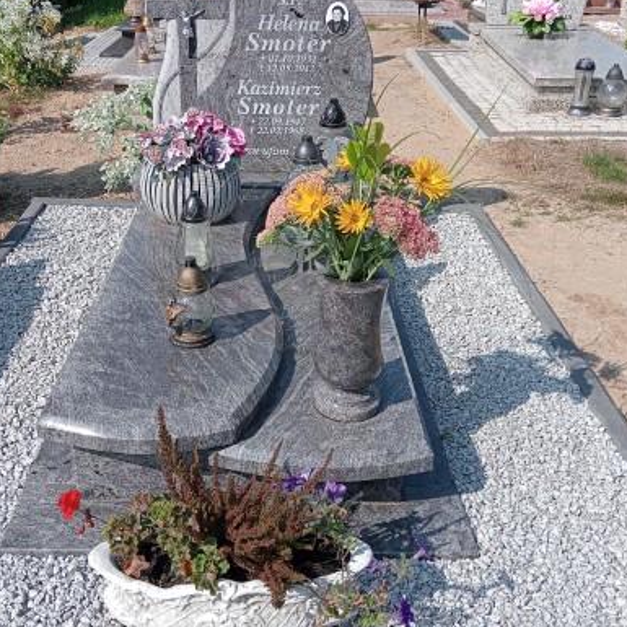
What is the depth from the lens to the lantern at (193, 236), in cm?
256.9
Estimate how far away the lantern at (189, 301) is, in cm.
216.3
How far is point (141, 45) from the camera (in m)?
6.613
